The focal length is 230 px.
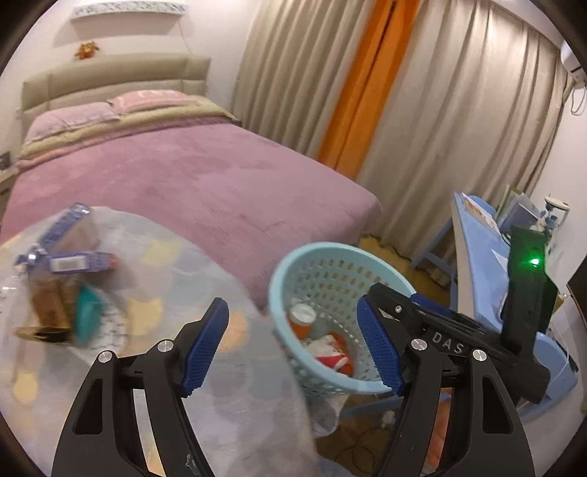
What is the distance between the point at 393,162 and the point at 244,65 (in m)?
1.958

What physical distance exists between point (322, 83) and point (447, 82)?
1.044 meters

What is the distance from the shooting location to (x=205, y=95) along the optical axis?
76.79 inches

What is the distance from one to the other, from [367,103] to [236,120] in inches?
49.13

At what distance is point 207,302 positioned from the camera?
0.227 m

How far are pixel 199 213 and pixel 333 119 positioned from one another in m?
1.549

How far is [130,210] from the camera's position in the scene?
55.3cm

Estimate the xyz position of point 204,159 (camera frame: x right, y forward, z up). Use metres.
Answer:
(-0.421, 0.955, 0.397)

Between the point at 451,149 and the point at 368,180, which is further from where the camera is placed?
the point at 368,180

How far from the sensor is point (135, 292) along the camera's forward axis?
20.0 centimetres

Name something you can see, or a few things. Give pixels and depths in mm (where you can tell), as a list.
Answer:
- blue box [79, 262]
- purple cover [205, 172]: 848 mm
- blue wrapper [62, 224]
- cloth-covered table [227, 403]: 156 mm
- brown bottle [49, 312]
- blue desk [477, 249]: 586 mm

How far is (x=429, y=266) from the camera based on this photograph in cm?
166.5

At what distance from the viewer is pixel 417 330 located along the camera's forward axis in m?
0.118

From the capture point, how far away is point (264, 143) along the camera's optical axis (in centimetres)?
138.2

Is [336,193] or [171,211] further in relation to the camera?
[336,193]

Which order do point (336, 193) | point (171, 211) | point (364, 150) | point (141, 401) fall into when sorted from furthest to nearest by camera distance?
point (364, 150) → point (336, 193) → point (171, 211) → point (141, 401)

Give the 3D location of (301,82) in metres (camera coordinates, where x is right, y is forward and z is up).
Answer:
(0.064, 1.637, 1.433)

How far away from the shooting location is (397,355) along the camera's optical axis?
0.073 metres
